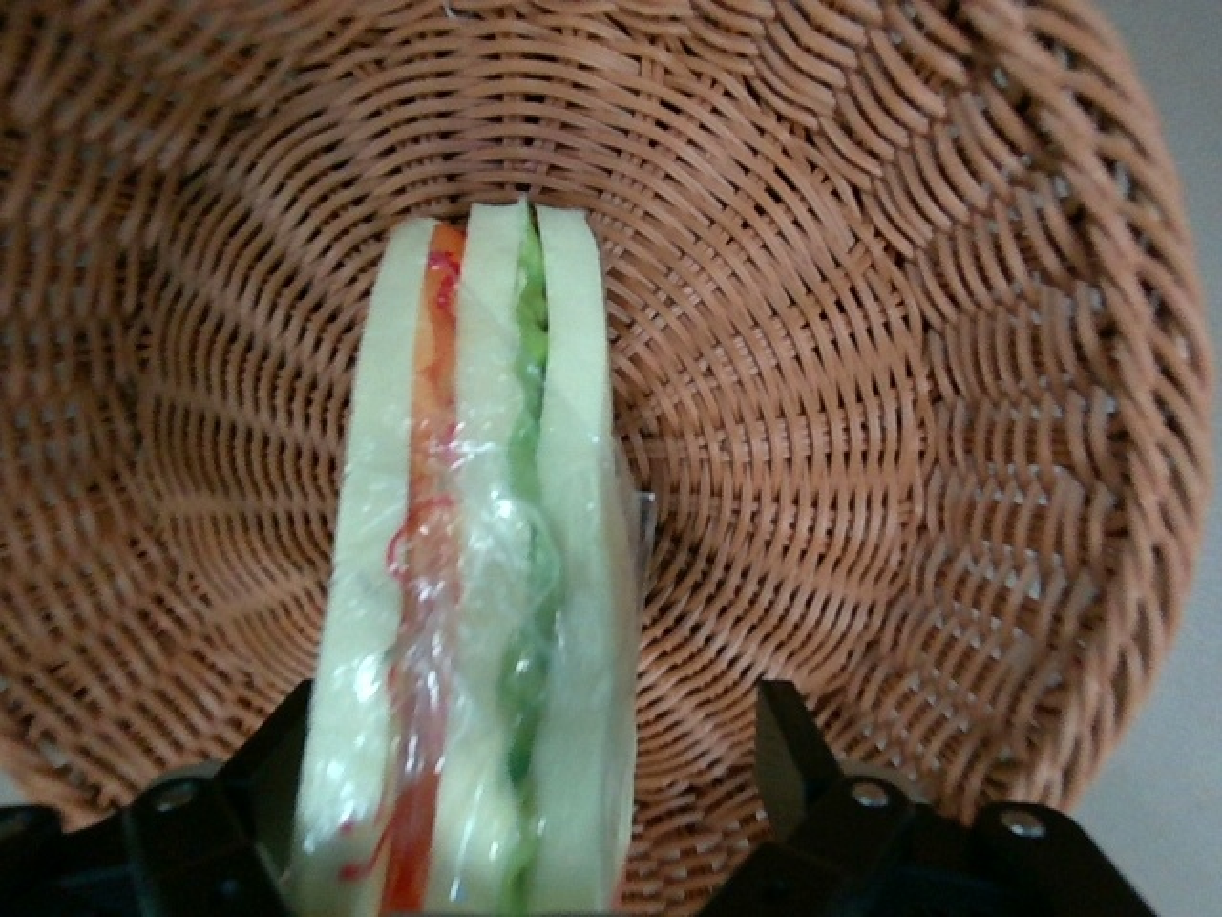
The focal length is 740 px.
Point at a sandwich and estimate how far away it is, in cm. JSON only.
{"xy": [478, 575], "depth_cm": 12.1}
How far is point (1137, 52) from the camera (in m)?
0.170
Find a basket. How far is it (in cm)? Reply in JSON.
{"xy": [915, 384], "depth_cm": 18.4}
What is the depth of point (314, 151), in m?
0.180
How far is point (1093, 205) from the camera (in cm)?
13.4
